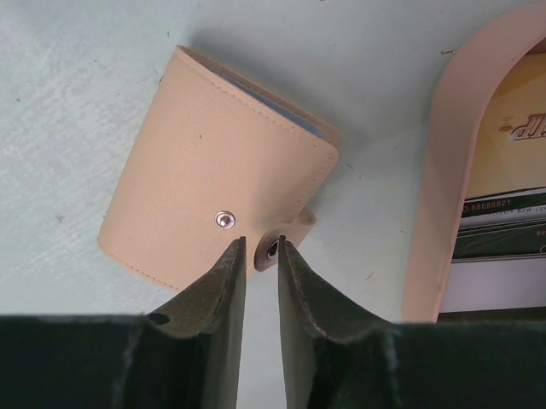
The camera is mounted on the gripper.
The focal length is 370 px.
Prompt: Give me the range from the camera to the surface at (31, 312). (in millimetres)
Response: I'd say 218 mm.

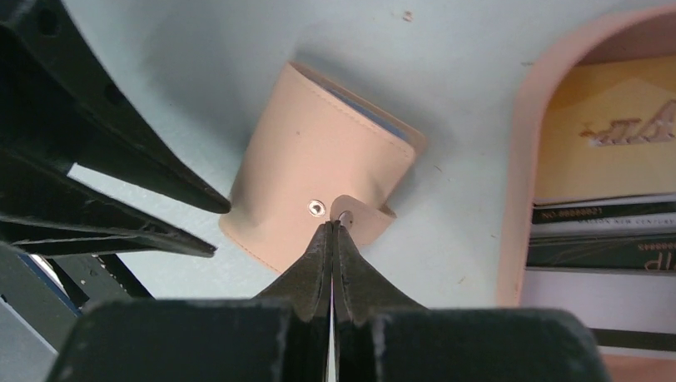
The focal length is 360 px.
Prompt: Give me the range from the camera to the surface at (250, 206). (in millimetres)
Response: I'd say 194 mm.

